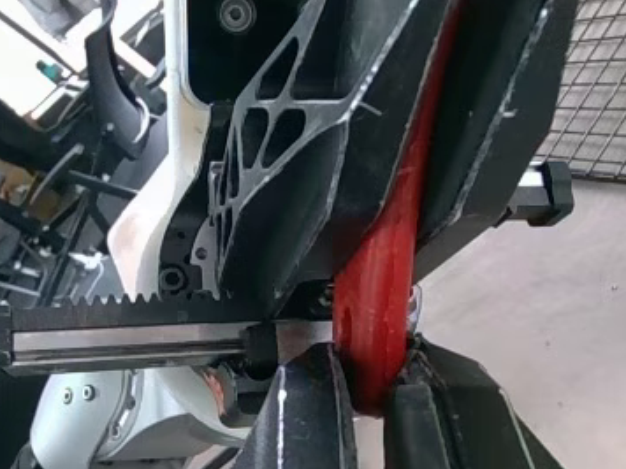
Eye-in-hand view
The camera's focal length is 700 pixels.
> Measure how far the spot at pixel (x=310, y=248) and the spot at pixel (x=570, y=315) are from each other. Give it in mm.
189 mm.
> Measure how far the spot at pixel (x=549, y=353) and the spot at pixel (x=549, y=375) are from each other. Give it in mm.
9 mm.
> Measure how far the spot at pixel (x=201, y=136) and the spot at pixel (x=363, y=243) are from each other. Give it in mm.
72 mm.
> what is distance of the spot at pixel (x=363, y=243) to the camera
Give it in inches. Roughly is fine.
3 in.
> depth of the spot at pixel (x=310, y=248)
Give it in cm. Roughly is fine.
9 cm.
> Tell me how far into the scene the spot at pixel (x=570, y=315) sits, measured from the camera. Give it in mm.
249 mm.
